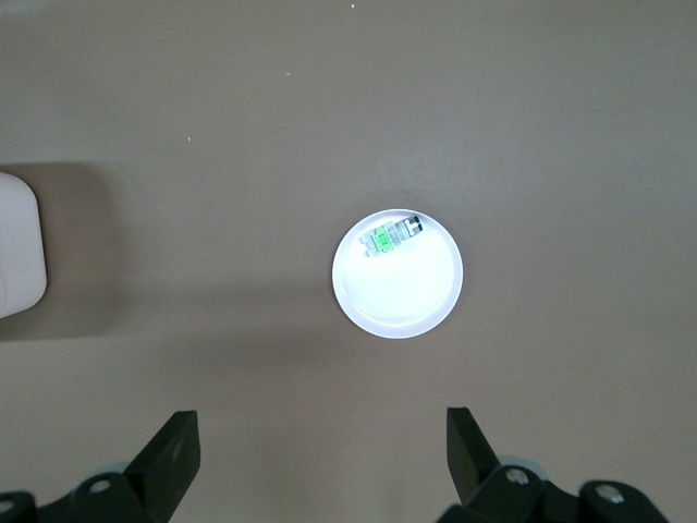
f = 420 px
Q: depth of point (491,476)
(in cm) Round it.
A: Approximately 11 centimetres
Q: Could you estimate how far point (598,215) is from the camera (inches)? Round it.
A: Approximately 24 inches
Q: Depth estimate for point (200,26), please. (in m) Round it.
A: Approximately 0.58 metres
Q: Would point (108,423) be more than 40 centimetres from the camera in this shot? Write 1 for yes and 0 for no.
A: 1
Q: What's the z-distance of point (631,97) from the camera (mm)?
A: Approximately 583 millimetres
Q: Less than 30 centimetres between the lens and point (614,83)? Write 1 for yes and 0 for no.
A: 0
